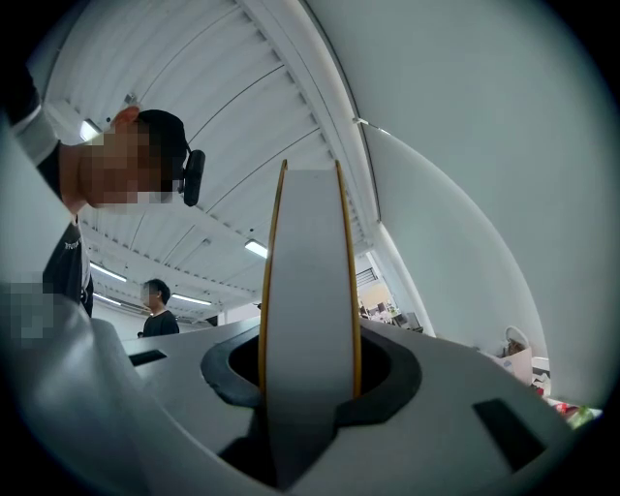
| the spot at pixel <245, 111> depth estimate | 100.2 cm |
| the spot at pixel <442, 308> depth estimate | 105.1 cm |
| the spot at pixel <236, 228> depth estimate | 202.1 cm |
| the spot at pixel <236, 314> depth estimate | 431.4 cm |
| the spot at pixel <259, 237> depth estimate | 232.0 cm |
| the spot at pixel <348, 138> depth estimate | 118.0 cm |
